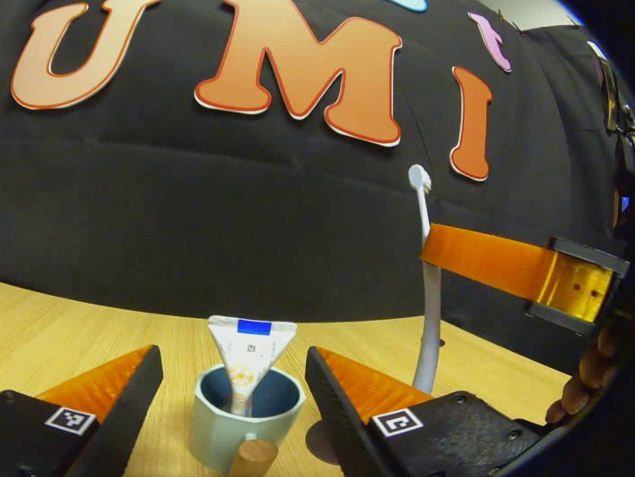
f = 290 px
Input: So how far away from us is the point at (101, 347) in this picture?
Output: About 296 mm.
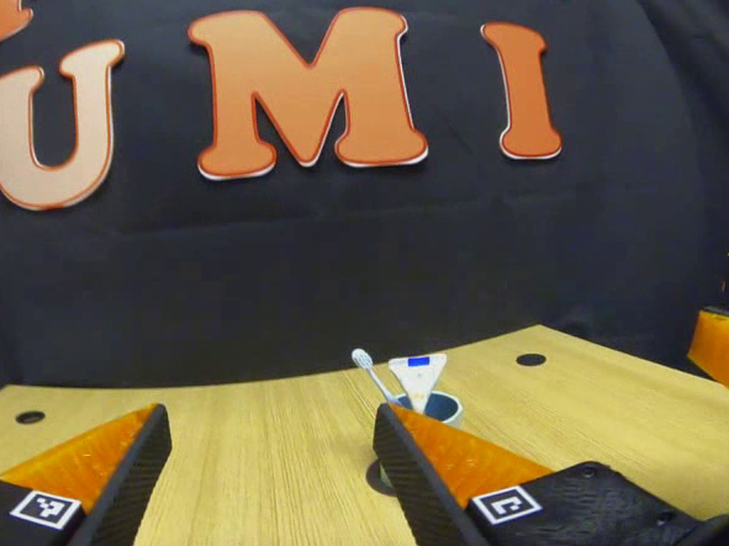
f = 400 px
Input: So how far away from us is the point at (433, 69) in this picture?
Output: About 628 mm.
